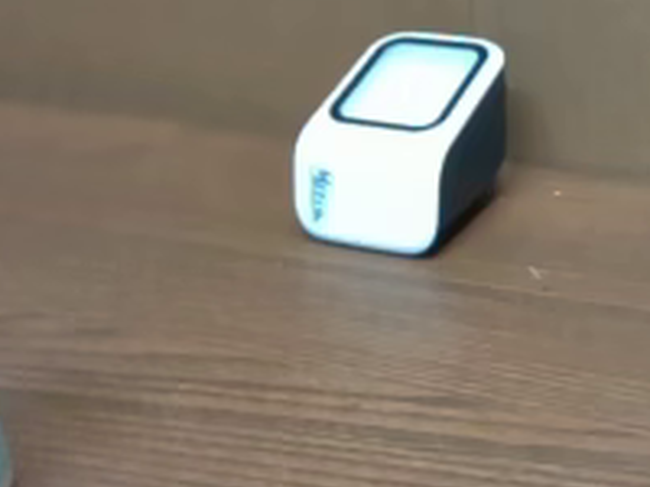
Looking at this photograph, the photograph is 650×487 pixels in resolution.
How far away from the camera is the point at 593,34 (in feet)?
2.042

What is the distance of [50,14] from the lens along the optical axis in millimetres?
893

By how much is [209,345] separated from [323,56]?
291 mm

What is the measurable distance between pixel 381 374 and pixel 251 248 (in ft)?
0.523

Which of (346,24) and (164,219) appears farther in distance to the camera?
(346,24)

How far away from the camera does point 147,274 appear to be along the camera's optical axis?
59.7 cm

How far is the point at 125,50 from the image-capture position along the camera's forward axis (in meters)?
0.858

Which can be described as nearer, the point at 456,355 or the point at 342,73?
the point at 456,355

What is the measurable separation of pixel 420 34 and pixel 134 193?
0.207 meters

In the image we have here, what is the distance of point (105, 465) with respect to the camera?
44.7cm

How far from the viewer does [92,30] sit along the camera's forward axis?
871 millimetres

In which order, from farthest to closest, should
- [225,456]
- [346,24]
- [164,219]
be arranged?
[346,24] → [164,219] → [225,456]

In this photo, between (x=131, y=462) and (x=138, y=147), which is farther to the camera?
(x=138, y=147)

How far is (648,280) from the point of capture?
51.9cm

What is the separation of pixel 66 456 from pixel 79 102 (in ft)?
1.667

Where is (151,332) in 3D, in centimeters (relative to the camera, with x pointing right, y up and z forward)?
(-7.9, -4.2, 54.1)

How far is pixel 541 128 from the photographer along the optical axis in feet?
2.198

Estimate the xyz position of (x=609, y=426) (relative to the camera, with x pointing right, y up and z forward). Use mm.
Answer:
(115, -75, 419)

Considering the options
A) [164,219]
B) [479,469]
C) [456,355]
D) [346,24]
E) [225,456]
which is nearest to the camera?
[479,469]

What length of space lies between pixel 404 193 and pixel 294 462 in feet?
0.596

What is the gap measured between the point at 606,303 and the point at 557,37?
0.676 feet

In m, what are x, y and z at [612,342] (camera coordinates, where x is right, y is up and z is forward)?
(0.132, -0.046, 0.473)

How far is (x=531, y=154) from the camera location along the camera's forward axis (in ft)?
2.239
